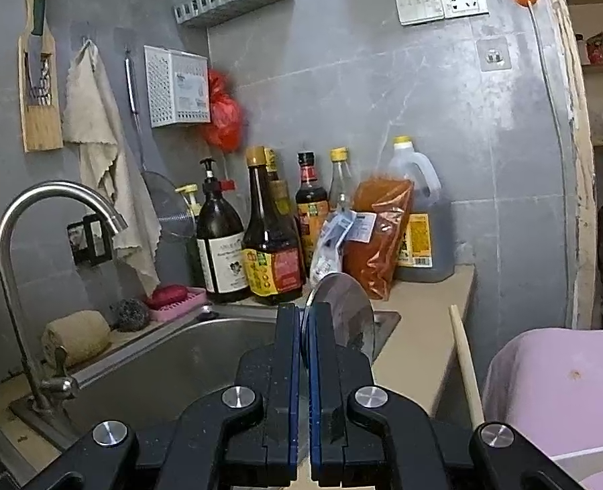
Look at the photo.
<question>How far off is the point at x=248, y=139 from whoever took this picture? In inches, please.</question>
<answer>35.2 in</answer>
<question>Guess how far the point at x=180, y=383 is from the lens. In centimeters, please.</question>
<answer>61.2 cm</answer>
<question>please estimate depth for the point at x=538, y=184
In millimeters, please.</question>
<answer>648 mm</answer>
